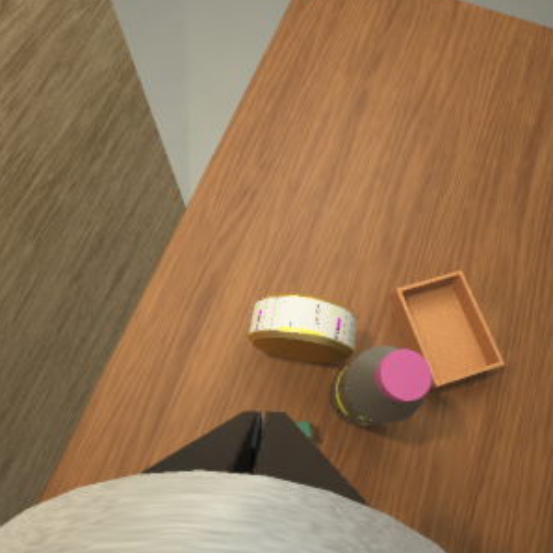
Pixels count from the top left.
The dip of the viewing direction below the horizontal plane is 68°.
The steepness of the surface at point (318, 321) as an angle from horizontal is 12°.
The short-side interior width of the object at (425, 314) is 2.3 inches.
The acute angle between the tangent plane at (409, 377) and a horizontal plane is 0°.
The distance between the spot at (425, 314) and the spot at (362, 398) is 6.1 inches.
